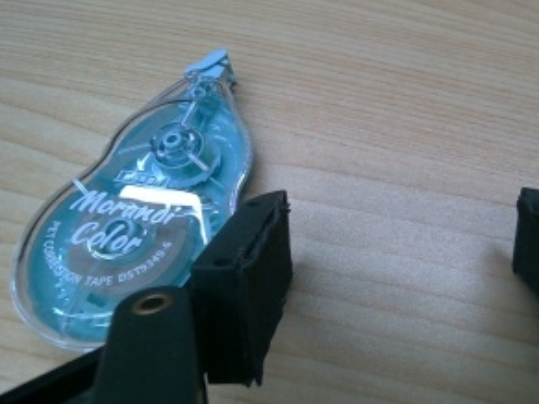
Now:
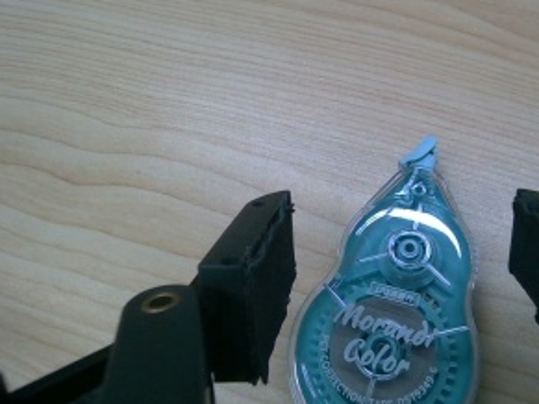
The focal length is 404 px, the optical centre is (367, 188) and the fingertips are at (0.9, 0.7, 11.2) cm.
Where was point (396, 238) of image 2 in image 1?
[159, 132]
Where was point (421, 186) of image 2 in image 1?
[201, 90]
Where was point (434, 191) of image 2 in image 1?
[215, 95]
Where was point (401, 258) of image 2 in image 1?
[161, 148]
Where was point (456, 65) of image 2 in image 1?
[275, 5]
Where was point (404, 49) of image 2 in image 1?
out of view
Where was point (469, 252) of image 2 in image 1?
[246, 150]
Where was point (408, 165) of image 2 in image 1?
[190, 73]
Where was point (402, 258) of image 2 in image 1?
[163, 148]
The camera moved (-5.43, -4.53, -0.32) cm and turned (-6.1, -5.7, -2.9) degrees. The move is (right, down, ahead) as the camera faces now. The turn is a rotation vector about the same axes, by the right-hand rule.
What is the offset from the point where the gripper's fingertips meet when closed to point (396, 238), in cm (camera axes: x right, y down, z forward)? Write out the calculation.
Same point in image 1: (159, 132)
Lens distortion: small
With the camera's turn undone = (159, 132) rotated by (6.1, 5.7, 2.9) degrees = (208, 82)
Shift in x = 208 - 396 = -188 px
Pixels from centre = 208 - 367 = -159 px
Depth = (focal length · move right - pixels from centre · move ahead) / shift = (404 · (-5.43) - (-159) · (-0.32)) / (-188) = (-2193.72 - 50.88) / (-188) = -2244.6 / (-188) = 11.9 cm
Right of the camera = (x - centre x) · depth / focal length = (396 - 367) · 11.9 / 404 = 0.9 cm
Down from the camera = (y - centre y) · depth / focal length = (238 - 188) · 11.9 / 404 = 1.5 cm
From the fingertips = (right, down, depth) - fingertips = (0.9, 1.5, 11.9) - (0.9, 0.7, 11.2) = (0.0, 0.8, 0.7) cm
If I closed now, would that point be between the fingertips? yes
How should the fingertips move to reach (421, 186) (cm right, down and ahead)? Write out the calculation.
Same point in image 1: (201, 90)
Lens distortion: small
With the camera's turn undone = (201, 90) rotated by (6.1, 5.7, 2.9) degrees = (248, 40)
Shift in x = 248 - 421 = -173 px
Pixels from centre = 248 - 367 = -119 px
Depth = (focal length · move right - pixels from centre · move ahead) / shift = (404 · (-5.43) - (-119) · (-0.32)) / (-173) = (-2193.72 - 38.08) / (-173) = -2231.8 / (-173) = 12.9 cm
Right of the camera = (x - centre x) · depth / focal length = (421 - 367) · 12.9 / 404 = 1.7 cm
Down from the camera = (y - centre y) · depth / focal length = (186 - 188) · 12.9 / 404 = -0.1 cm
From the fingertips = (right, down, depth) - fingertips = (1.7, -0.1, 12.9) - (0.9, 0.7, 11.2) = (0.8, -0.8, 1.7) cm
If I closed now, would that point be between the fingertips? no
